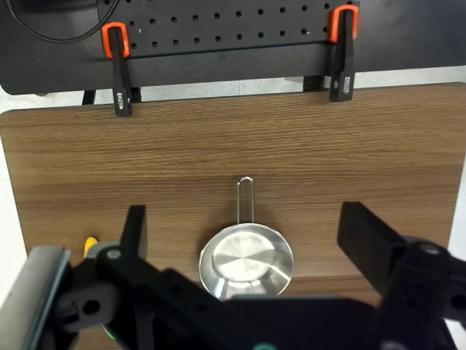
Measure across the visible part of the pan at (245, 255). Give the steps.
Actual span ≈ 12.1 cm
Edge pixels: (220, 230), (293, 268)
Span in the image = √((293 - 220)² + (268 - 230)²) = 82 px
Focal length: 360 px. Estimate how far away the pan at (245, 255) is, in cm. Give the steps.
Distance from the camera = focal length × actual span / span in the image = 360 × 12.1 / 82 = 53.1 cm
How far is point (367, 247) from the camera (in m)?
0.14
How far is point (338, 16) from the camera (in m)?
0.39
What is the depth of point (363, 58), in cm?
43.1
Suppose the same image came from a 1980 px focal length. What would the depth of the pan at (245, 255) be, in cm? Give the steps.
Distance from the camera = focal length × actual span / span in the image = 1980 × 12.1 / 82 = 292.2 cm
